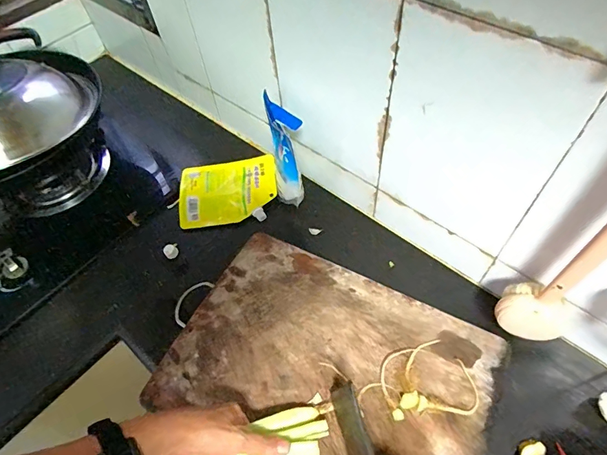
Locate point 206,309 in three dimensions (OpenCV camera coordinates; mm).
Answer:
(-143, 122, 597)

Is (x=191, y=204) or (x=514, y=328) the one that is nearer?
(x=514, y=328)

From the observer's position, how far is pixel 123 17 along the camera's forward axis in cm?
95.8

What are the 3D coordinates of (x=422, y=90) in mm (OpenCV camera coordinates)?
(136, -156, 461)

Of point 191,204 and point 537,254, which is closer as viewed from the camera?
point 537,254

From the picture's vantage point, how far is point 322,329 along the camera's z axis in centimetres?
57.1

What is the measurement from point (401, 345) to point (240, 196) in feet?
1.244

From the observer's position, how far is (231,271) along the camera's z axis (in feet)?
2.065

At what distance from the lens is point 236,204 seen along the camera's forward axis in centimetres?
73.1

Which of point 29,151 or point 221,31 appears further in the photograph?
point 221,31

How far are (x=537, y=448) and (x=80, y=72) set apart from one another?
1.025m

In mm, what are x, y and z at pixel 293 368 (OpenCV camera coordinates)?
(-13, 190, 545)

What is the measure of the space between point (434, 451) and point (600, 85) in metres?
0.416

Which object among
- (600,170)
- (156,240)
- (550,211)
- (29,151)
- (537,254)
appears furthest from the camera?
(156,240)

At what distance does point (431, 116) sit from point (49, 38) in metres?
0.998

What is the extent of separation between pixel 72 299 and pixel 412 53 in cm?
62.8

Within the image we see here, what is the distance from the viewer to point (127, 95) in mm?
867

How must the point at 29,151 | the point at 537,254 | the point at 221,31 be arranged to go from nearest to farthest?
the point at 537,254, the point at 29,151, the point at 221,31

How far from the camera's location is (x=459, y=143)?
49.0 cm

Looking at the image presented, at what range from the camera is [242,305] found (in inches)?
23.52

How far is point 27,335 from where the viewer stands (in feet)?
2.152

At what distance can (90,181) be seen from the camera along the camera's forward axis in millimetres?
786

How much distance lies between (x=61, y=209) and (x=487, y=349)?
77.3 cm
